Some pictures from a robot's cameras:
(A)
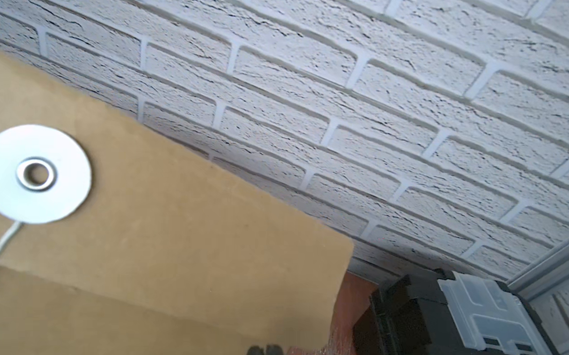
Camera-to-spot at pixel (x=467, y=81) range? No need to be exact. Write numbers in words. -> Thirty-nine centimetres.
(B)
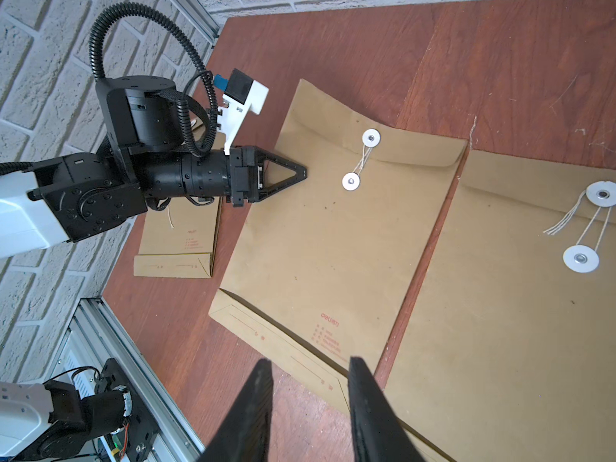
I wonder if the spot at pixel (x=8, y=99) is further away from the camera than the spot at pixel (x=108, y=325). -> No.
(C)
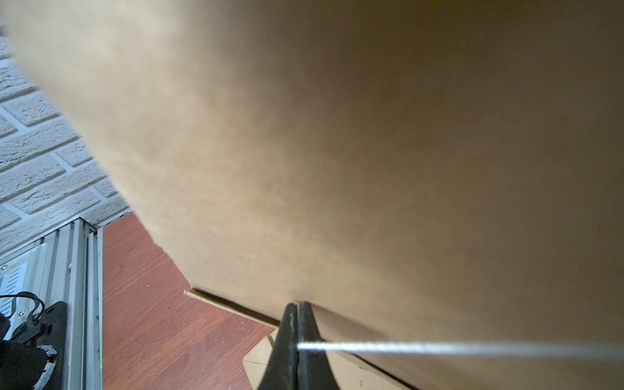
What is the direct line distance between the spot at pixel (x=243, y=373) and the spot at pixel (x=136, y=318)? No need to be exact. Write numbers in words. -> Twenty centimetres.
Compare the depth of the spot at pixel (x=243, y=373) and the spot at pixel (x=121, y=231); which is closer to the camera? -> The spot at pixel (x=243, y=373).
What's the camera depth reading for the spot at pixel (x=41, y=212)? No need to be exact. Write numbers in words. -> Forty-six centimetres.
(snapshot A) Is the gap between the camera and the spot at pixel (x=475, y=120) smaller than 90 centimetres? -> Yes.
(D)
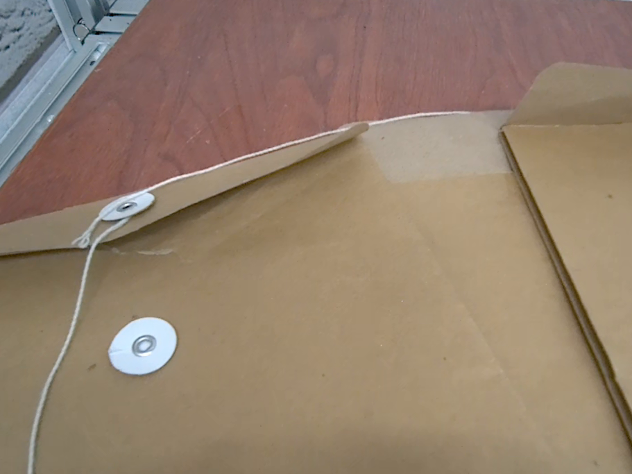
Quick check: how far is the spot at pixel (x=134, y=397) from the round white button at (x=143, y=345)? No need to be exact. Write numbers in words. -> Two centimetres.
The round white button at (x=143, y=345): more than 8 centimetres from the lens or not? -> Yes.
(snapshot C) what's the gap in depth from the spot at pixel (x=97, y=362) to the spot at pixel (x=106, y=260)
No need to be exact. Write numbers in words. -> Eleven centimetres.
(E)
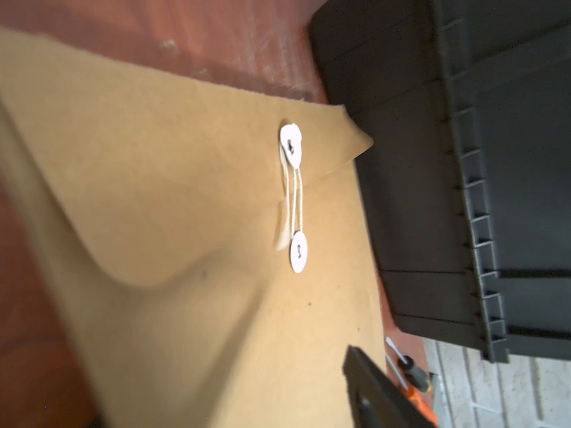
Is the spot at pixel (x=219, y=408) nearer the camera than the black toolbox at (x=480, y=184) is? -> Yes.
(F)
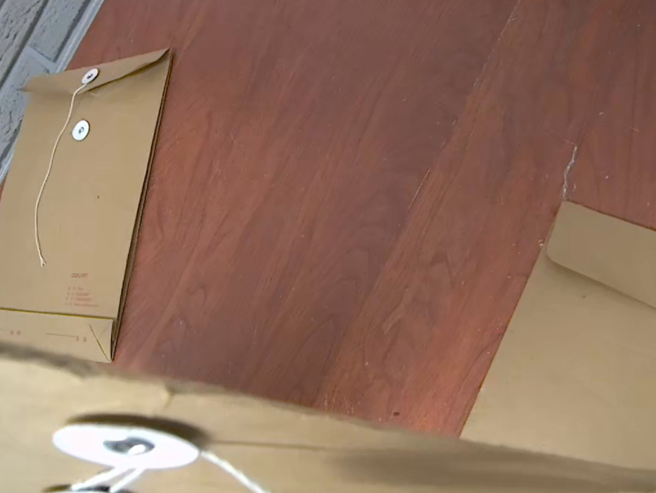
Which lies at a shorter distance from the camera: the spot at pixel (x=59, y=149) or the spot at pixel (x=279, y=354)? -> The spot at pixel (x=279, y=354).
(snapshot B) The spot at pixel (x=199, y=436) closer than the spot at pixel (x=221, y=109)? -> No.
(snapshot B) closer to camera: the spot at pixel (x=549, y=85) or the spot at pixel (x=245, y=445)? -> The spot at pixel (x=245, y=445).
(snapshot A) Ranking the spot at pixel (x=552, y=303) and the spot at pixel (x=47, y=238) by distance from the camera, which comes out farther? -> The spot at pixel (x=552, y=303).
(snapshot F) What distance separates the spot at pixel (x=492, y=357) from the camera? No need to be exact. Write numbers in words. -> Thirty-four centimetres.
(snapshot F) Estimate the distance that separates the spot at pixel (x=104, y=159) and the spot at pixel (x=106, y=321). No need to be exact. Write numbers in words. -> Eighteen centimetres.
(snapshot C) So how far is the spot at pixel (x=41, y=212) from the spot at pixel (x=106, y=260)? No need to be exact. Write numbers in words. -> Twenty centimetres.
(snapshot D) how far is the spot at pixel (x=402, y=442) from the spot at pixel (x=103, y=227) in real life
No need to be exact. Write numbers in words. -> Sixteen centimetres.
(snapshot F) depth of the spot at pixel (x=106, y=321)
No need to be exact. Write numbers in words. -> Forty-seven centimetres.
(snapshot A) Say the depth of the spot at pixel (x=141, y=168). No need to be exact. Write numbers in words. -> Ten centimetres.
